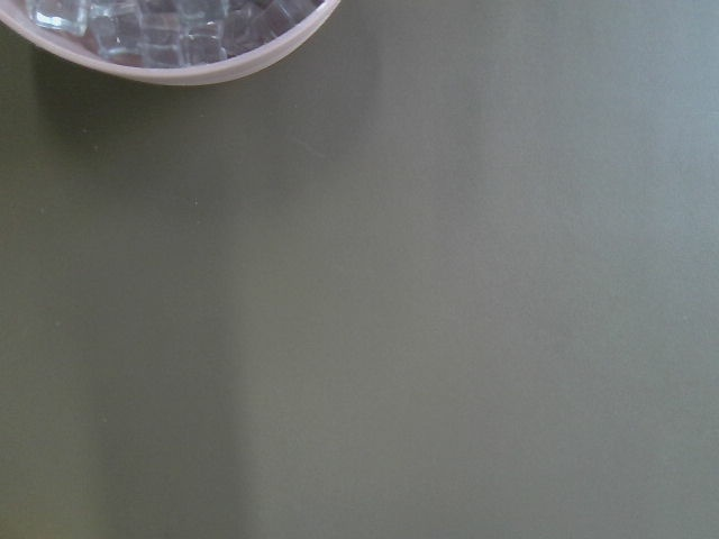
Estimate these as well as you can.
<question>Work out how far pixel x=133, y=76 is from pixel x=372, y=389. I need it in centimetres. Round it. Spell it out.</question>
<answer>Twenty-two centimetres</answer>
<question>From this vantage point, how far off is pixel x=485, y=317 in centimetres? Round it. Spell it out.</question>
<answer>Thirty-three centimetres</answer>
<question>For this image, determine the depth of pixel x=693, y=254. I need it in centimetres. Round it. Spell it out.</question>
<answer>Thirty-three centimetres</answer>
<question>Estimate how far from the lens pixel x=134, y=243 is. I need it in centimetres. Round it. Spell it out.</question>
<answer>Thirty-one centimetres</answer>
<question>Roughly how far is pixel x=485, y=317 from pixel x=366, y=87 in the actual scene in centimetres? Round it. Spell it out.</question>
<answer>Sixteen centimetres</answer>
<question>Which is at a greater distance from the camera, pixel x=133, y=76 or pixel x=372, y=389?</question>
<answer>Pixel x=372, y=389</answer>
<question>Pixel x=525, y=471 — depth in centimetres? Round it. Spell it out.</question>
<answer>Thirty-three centimetres</answer>
